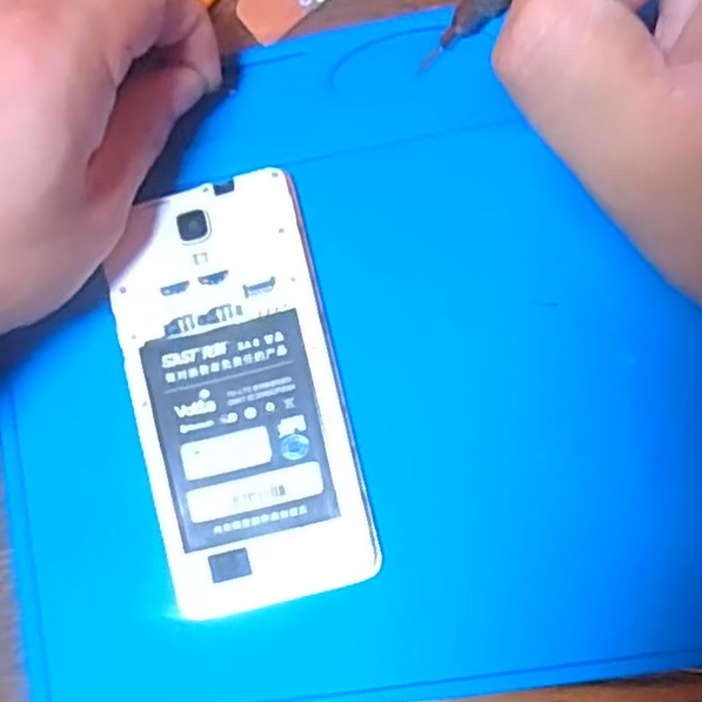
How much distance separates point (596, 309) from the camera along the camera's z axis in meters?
0.266

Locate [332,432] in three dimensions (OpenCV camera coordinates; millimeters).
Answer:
(-6, 29, 265)

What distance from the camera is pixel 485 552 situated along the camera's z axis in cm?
26.0

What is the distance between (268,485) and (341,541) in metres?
0.032

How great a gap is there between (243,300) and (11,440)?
3.85 inches

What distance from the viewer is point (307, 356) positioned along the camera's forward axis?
269mm

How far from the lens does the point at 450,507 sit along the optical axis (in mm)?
264

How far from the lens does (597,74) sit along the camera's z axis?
159 mm

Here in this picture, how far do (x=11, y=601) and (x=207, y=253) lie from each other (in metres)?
0.141

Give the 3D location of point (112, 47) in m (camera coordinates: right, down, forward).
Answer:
(-0.065, -0.079, 0.239)

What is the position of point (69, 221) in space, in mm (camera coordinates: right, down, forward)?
(-81, -35, 243)

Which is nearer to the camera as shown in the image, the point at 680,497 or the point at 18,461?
the point at 680,497

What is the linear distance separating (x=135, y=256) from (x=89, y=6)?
7.6 cm

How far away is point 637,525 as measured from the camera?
0.253 metres

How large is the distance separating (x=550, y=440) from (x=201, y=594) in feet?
0.419

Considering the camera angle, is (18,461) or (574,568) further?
(18,461)

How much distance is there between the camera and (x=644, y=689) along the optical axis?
0.240m

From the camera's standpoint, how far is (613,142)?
0.161 metres

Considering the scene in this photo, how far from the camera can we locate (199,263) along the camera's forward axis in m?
0.281

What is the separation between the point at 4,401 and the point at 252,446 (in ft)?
0.300

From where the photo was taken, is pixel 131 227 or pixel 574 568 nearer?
pixel 574 568
